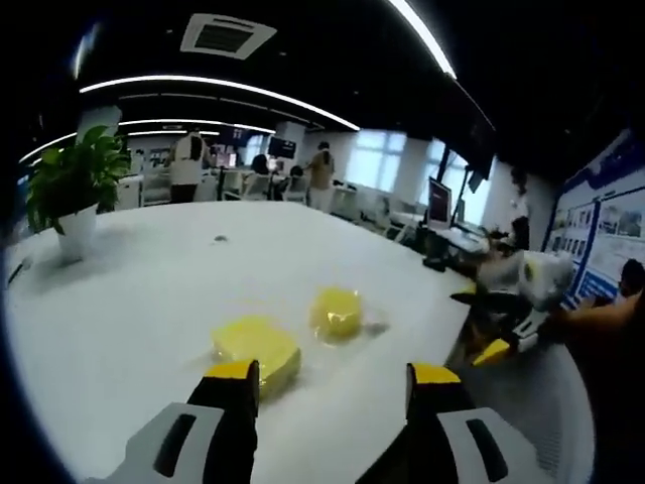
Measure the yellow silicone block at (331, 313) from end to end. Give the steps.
Real size: about 7.8 cm
Edges: (310, 313), (362, 313)
Apparent size = 362 - 310 = 52 px
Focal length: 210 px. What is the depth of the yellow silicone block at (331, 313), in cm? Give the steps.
Depth = focal length * real size / apparent size = 210 * 7.8 / 52 = 31.5 cm
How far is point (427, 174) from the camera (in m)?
4.110
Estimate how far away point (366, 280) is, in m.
0.513
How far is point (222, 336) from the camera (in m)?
0.203
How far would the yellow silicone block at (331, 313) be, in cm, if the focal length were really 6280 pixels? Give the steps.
Depth = focal length * real size / apparent size = 6280 * 7.8 / 52 = 942.0 cm
